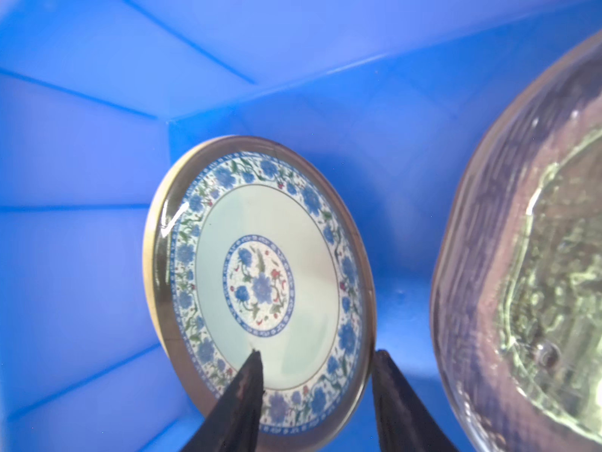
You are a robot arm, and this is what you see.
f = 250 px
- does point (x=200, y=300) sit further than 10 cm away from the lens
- yep
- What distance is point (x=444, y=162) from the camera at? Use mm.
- 108 mm
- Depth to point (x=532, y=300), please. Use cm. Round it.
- 8 cm
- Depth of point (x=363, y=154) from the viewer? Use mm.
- 127 mm
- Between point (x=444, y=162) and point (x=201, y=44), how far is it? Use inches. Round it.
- 5 in
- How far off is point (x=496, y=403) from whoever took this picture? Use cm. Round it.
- 8 cm
